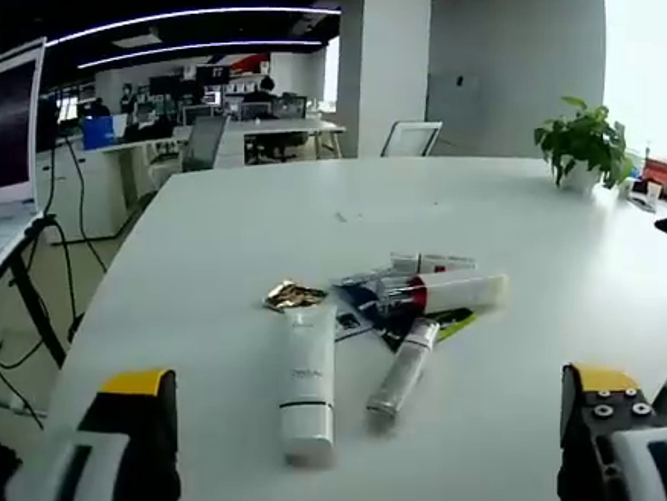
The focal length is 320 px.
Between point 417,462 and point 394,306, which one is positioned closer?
point 417,462

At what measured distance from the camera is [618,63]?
141.6 cm

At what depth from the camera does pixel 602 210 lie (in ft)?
2.413

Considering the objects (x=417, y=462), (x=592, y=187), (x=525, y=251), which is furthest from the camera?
(x=592, y=187)

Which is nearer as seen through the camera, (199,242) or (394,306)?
(394,306)

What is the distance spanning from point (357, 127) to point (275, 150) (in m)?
1.146

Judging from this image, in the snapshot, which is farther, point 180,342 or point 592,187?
point 592,187

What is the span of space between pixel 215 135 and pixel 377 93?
162.9 cm

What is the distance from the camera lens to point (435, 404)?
0.828 ft

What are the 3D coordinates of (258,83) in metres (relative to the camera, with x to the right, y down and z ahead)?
(-1.148, -2.386, 4.148)

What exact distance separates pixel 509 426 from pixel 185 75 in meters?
5.935

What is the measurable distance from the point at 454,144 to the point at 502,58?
1.213 meters

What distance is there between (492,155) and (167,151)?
332.2 centimetres

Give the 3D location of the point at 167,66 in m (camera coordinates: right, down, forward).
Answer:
(-3.381, -3.447, 4.926)

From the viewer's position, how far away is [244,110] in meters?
3.578

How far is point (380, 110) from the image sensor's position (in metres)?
2.849

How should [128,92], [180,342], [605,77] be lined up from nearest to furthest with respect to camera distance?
[180,342] → [605,77] → [128,92]

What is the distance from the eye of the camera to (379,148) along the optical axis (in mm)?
3032

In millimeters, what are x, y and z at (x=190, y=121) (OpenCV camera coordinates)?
(-1956, -1653, 3740)

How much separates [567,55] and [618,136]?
76.45 inches

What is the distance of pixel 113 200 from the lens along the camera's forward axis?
2.240m

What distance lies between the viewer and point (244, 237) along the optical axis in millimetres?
575

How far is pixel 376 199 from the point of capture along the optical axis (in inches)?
30.27
